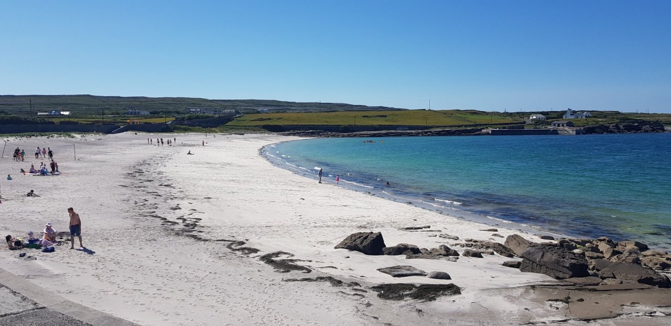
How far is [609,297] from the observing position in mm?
9688

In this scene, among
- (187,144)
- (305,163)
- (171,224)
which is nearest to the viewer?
(171,224)

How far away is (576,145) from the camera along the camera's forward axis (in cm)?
7500

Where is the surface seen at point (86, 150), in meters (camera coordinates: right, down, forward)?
(-25.40, -1.31, 47.78)

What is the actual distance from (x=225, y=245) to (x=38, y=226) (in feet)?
20.3

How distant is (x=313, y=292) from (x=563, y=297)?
5.14 m

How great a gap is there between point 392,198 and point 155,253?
607 inches

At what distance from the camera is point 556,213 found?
2178cm

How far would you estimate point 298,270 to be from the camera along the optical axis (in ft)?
36.4

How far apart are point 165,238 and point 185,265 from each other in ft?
9.38

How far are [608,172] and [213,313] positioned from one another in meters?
38.0

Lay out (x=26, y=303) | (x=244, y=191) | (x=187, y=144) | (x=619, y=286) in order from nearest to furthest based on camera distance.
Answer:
1. (x=26, y=303)
2. (x=619, y=286)
3. (x=244, y=191)
4. (x=187, y=144)

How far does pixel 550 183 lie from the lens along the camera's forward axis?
31781mm

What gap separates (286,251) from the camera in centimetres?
1296

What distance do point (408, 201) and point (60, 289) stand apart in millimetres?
17959

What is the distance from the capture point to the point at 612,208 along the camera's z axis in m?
22.5

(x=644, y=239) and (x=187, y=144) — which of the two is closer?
(x=644, y=239)

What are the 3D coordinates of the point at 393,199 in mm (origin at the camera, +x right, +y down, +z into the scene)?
(3091, 1972, 24969)

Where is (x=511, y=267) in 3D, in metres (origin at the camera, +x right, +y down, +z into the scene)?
(4.54, 2.68, 12.03)

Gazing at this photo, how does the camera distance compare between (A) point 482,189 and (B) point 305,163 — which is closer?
(A) point 482,189

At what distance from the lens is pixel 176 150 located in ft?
173

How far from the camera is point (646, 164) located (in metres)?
44.3

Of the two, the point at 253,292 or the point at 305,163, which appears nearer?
the point at 253,292
